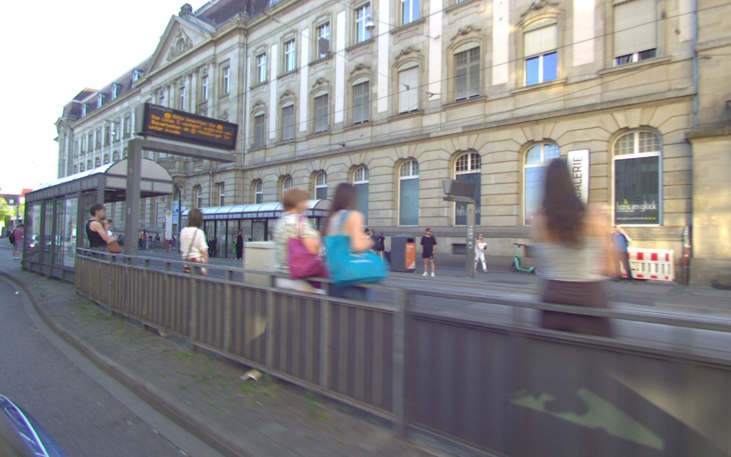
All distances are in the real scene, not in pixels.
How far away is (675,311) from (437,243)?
730 cm

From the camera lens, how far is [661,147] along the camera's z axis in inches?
584

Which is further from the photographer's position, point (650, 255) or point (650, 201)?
point (650, 201)

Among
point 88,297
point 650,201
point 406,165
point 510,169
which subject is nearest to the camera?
point 88,297

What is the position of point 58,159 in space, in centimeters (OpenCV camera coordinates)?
(-4925, -1083, 6571)

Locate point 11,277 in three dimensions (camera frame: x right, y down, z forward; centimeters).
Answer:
(-1080, 143, 1253)

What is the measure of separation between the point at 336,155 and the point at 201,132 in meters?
18.0

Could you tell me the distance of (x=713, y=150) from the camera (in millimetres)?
13082

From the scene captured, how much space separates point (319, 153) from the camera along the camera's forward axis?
25.6 m

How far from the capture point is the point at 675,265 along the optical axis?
13.8 meters

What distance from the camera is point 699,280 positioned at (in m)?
13.2

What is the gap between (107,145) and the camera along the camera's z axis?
5180 cm

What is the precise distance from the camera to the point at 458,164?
20517 millimetres

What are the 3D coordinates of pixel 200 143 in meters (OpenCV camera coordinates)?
(-2.84, -1.43, 7.08)

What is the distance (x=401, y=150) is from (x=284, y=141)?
10.4 m

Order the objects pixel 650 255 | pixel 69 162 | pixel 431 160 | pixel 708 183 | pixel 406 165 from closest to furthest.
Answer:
pixel 708 183
pixel 650 255
pixel 431 160
pixel 406 165
pixel 69 162

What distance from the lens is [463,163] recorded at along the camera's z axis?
20.0m

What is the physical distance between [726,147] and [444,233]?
10.4 m

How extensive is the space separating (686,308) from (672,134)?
7965 millimetres

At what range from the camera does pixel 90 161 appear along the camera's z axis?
5672 centimetres

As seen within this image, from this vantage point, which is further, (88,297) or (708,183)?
(708,183)

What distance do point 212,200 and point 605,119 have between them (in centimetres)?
2765

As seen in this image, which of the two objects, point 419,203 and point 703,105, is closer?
point 703,105
